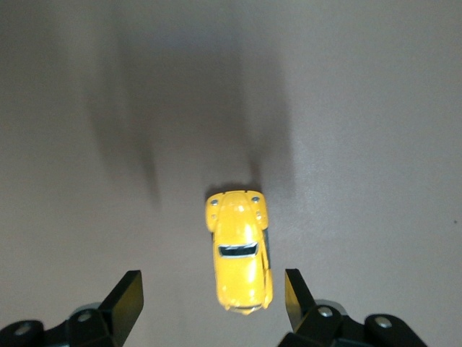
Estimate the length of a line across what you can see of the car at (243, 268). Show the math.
Actual size ~ 8.7 cm
Opposite edges: (233, 191), (250, 313)
Size in pixels = sqrt((250 - 233)**2 + (313 - 191)**2) = 123 px
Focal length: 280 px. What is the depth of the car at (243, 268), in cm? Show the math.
Distance from the camera = focal length * actual size / size in pixels = 280 * 8.7 / 123 = 19.8 cm
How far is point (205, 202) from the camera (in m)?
0.210
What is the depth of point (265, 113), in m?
0.194
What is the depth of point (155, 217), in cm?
21.5
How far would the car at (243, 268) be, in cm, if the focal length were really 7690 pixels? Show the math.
Distance from the camera = focal length * actual size / size in pixels = 7690 * 8.7 / 123 = 543.9 cm
